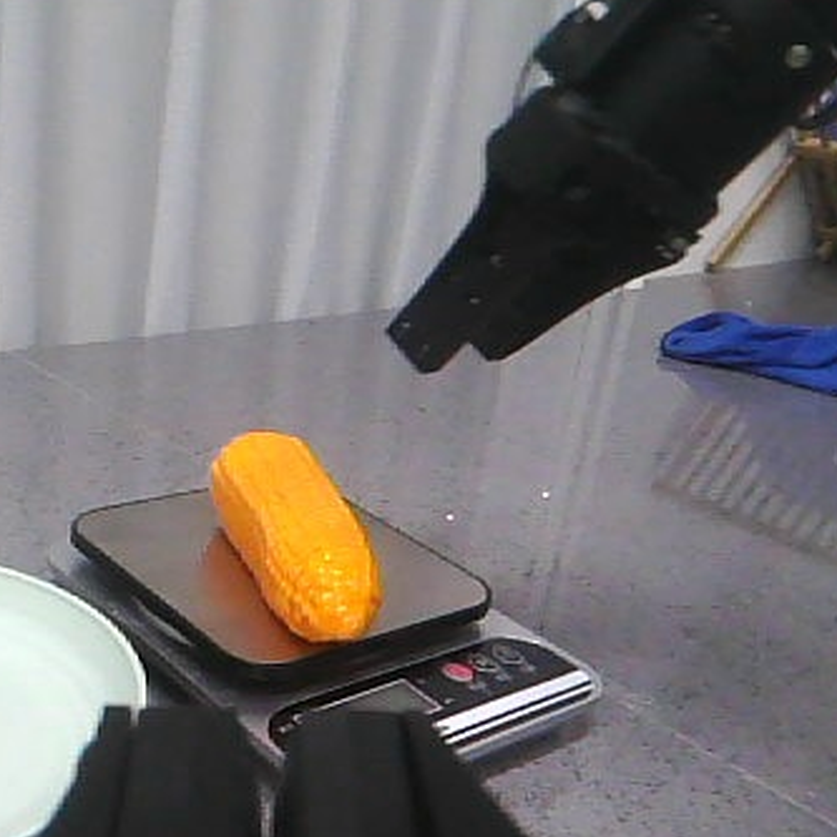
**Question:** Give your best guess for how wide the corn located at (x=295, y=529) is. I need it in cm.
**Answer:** 4 cm

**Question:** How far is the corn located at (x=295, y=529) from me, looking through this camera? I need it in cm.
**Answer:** 46 cm

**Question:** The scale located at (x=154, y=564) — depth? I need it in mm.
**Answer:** 493 mm

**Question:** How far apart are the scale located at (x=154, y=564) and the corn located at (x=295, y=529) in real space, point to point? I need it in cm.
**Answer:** 7 cm

